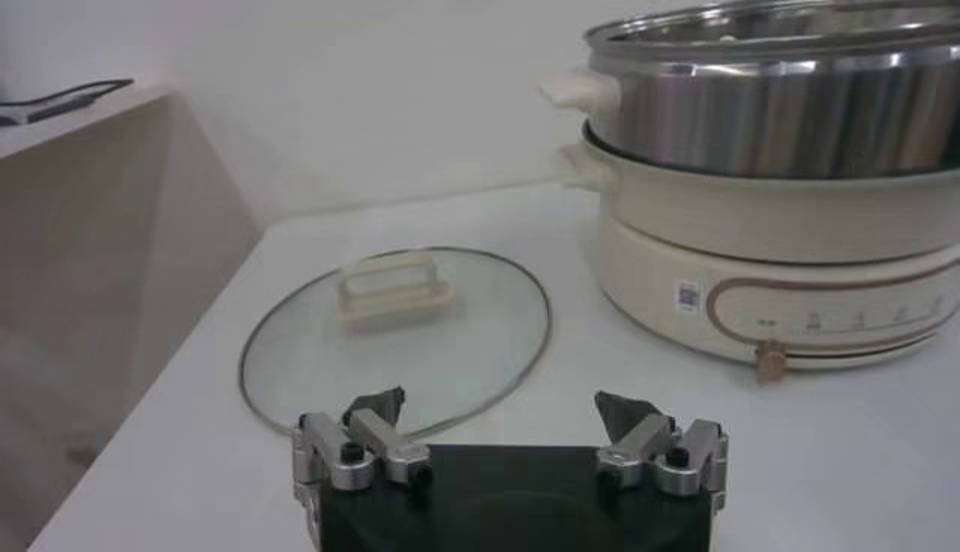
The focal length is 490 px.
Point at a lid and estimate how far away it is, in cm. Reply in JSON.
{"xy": [425, 321], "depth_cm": 45.4}
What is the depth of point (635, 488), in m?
0.143
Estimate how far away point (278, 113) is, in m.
0.653
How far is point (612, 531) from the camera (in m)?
0.124
